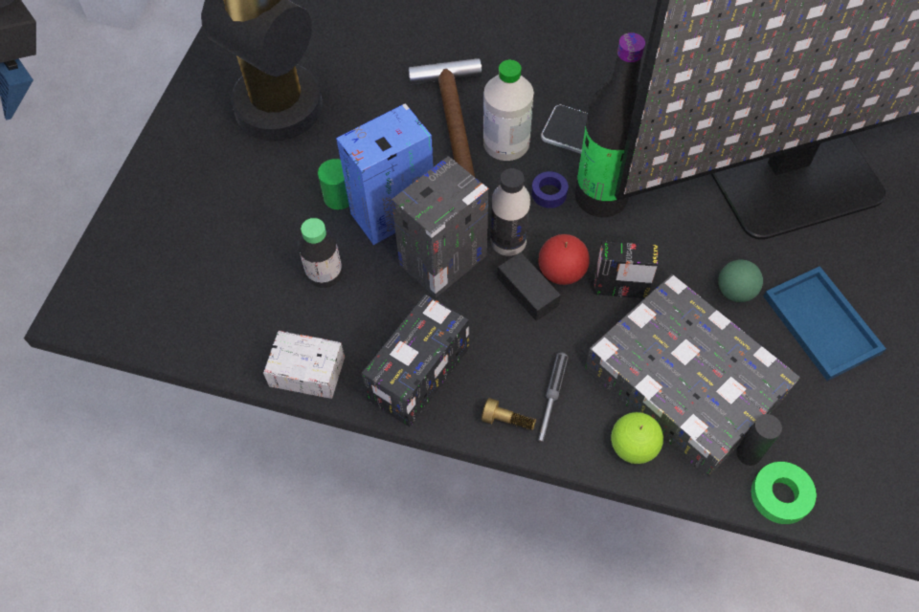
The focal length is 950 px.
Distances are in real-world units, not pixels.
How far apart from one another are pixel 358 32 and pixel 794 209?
73.0cm

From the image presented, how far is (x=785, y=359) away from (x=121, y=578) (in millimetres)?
1304

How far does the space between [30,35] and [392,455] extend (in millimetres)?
1203

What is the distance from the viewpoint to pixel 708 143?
122.2 centimetres

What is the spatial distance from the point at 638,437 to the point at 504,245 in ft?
1.084

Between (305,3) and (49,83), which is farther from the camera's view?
(49,83)

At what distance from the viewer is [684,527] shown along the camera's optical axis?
1.858 m

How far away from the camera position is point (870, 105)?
126.9 cm

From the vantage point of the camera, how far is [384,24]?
153.9cm

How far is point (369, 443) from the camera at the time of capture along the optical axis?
6.403ft

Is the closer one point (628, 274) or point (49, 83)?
point (628, 274)

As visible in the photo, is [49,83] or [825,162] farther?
[49,83]

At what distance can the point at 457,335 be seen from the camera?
1.168m

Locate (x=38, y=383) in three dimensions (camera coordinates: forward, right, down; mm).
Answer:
(2027, -897, 166)

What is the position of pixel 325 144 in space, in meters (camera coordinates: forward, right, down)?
(1.418, -0.201, -0.241)

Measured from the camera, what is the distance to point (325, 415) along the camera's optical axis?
47.38 inches

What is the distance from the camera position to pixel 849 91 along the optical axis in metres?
1.223
